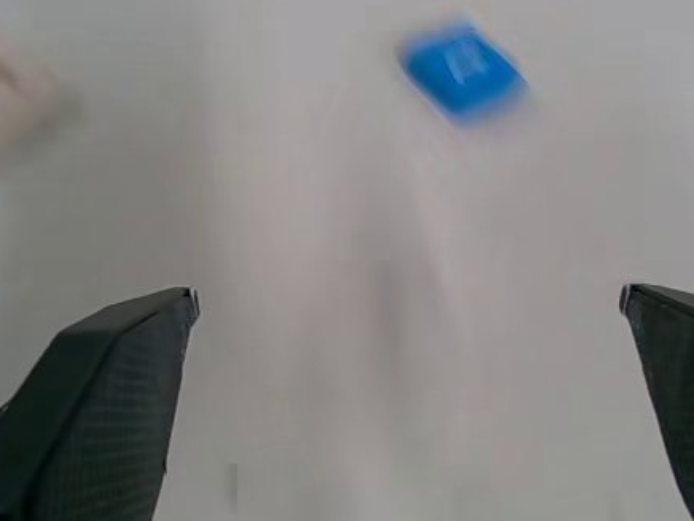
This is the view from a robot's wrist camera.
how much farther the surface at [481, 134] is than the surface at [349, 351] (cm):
4
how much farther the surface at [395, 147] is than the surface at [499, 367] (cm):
4
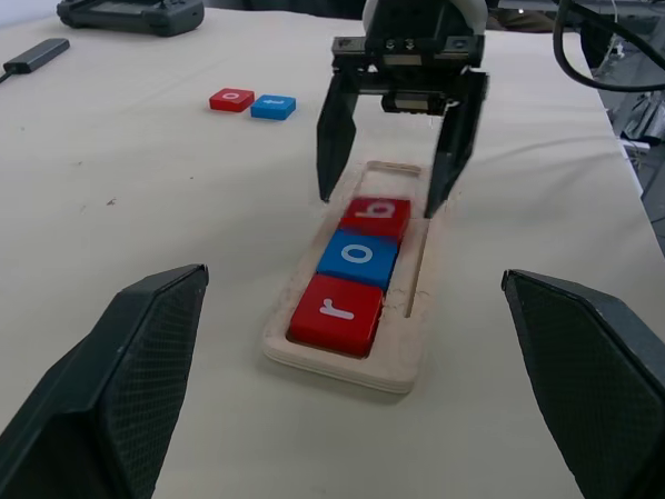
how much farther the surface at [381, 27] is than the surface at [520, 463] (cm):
8
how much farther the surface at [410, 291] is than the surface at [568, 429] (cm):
11
